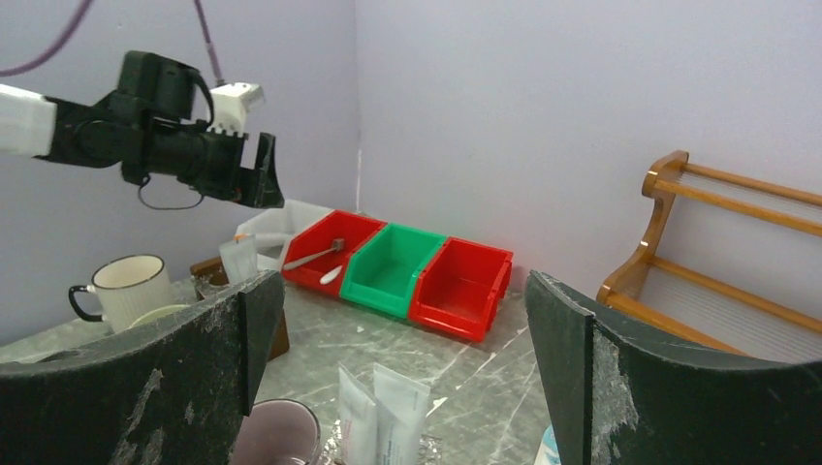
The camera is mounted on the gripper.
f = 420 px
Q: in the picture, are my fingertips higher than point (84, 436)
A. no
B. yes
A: B
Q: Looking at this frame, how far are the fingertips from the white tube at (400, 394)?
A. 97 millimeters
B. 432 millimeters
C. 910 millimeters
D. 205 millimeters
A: D
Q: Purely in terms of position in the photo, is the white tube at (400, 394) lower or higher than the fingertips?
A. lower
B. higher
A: A
